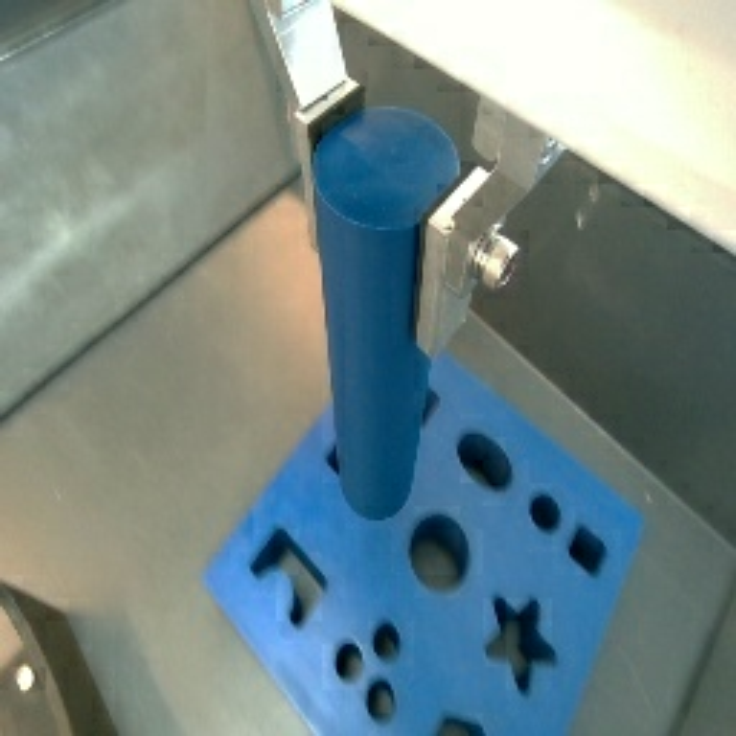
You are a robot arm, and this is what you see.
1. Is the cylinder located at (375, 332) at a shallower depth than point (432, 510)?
yes
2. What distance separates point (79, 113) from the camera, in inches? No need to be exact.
16
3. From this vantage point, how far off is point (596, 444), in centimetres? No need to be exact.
40
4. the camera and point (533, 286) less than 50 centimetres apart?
yes
